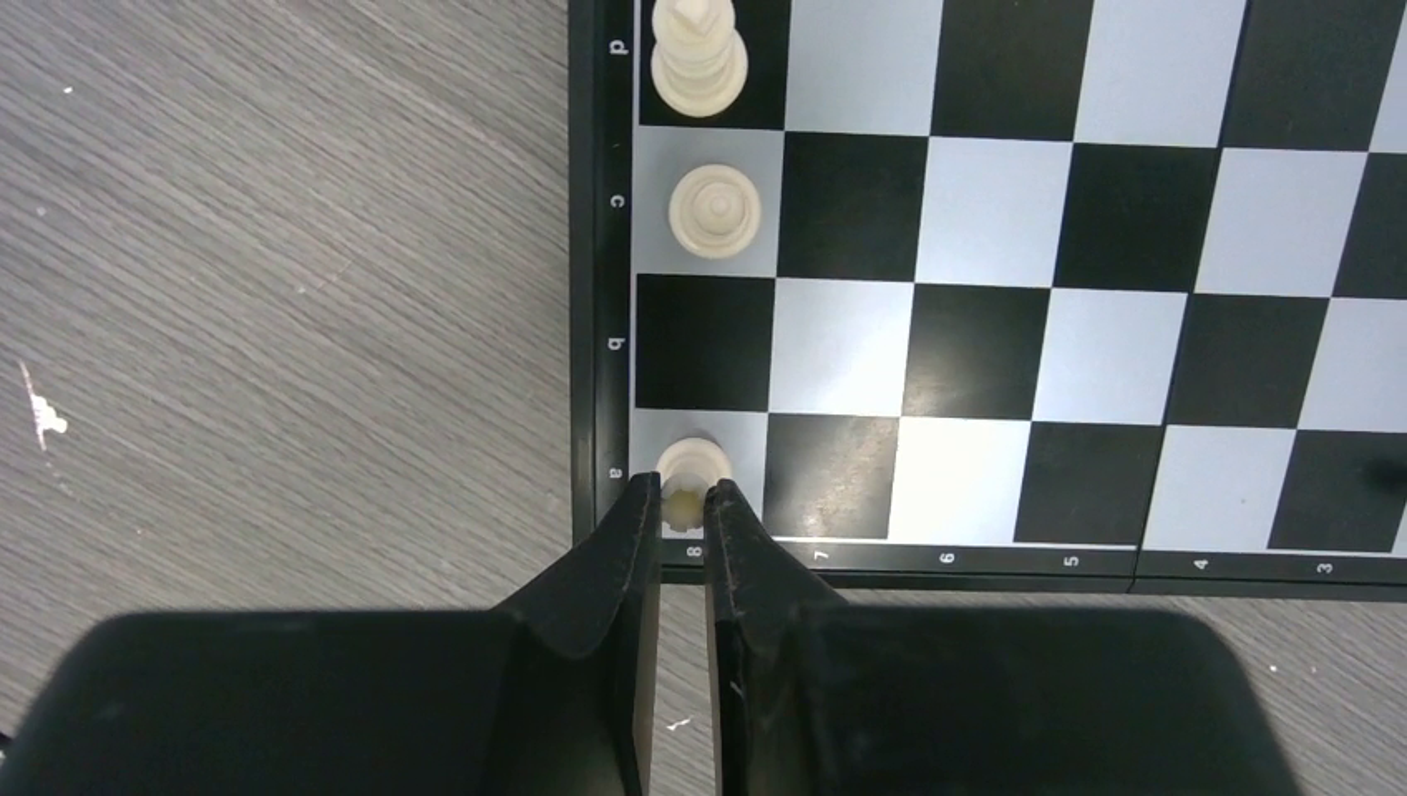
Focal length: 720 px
1. please estimate depth for the small square chessboard
In centimeters, please.
roughly 16.7 centimetres
2. The white pawn at pixel (715,203) width? In centimeters, please.
roughly 2.0 centimetres
3. The white pawn at pixel (715,203) is how far from the small square chessboard at pixel (1032,364)? In centimeters, please.
roughly 8.3 centimetres
4. In this picture, how far from the camera is the white pawn at pixel (715,203)? In centimeters, please.
roughly 15.4 centimetres
